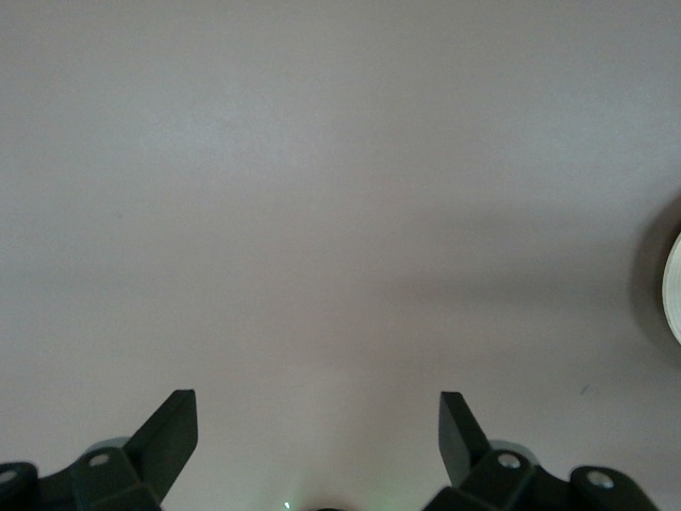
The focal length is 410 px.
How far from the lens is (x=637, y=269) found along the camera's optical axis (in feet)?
1.93

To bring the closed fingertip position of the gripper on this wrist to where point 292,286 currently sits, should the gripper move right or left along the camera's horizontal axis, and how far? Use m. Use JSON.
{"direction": "left", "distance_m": 0.067}

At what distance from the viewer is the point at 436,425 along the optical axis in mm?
654

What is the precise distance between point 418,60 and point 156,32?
356mm

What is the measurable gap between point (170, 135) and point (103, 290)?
262 millimetres

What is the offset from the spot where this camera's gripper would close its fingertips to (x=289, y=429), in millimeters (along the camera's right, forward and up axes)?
(-77, 504, -213)

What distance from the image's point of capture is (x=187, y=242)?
0.61 metres

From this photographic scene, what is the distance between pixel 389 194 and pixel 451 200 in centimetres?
8.7

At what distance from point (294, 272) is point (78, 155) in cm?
35.6

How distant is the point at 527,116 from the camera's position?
55.2 cm

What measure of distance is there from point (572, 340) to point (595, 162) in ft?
0.85

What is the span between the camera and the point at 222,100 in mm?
568

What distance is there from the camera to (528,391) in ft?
2.08

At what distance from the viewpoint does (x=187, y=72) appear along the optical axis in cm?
56.3

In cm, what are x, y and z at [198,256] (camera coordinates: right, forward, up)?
(-21.8, 61.6, 0.6)

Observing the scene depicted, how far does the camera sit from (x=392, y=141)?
0.57 metres

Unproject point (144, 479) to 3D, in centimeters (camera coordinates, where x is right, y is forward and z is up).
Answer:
(-5.6, 11.5, -6.2)

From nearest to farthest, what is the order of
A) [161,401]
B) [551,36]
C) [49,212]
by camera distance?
[551,36] < [49,212] < [161,401]

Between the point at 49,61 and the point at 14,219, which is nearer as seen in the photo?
the point at 49,61

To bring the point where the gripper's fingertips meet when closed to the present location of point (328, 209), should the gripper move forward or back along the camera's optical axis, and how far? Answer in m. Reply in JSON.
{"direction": "forward", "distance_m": 0.426}

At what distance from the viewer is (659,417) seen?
633 mm

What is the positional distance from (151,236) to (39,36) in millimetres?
306

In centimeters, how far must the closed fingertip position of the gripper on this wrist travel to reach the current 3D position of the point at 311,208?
45.0

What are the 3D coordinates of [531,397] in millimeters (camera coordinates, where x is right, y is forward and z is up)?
(291, 636, -214)

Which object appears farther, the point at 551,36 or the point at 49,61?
the point at 49,61

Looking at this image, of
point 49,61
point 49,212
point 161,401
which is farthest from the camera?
point 161,401

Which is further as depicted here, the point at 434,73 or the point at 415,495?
the point at 415,495
